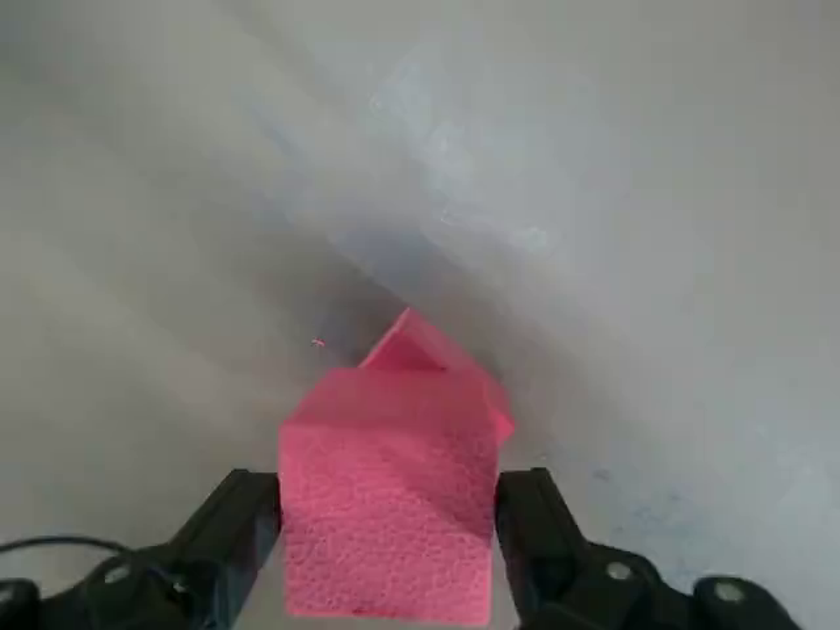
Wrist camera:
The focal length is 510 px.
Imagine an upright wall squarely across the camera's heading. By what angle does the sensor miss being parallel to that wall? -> about 80 deg
